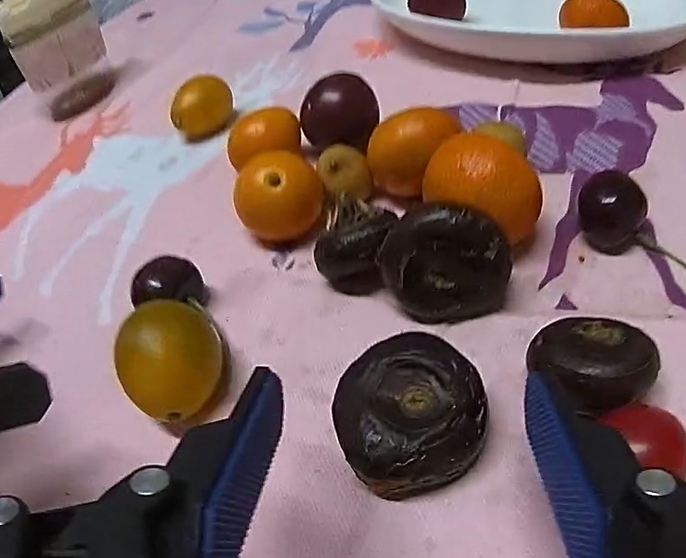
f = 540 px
Judging by eye, point x=322, y=41 is 14.6 inches from the camera.
Looking through the camera, point x=363, y=346 is about 7.1 inches away.
Point x=88, y=103 lies at roughly 15.7 inches from the camera.
As the crow flies, point x=322, y=41 to point x=75, y=113 is 8.6 inches.
From the camera's viewpoint, the closer of point x=219, y=317 and point x=69, y=76 is point x=219, y=317.
Relative to the camera, point x=75, y=113 sits at a depth of 15.6 inches.
The z-distance from the camera to point x=355, y=7 is 16.1 inches.
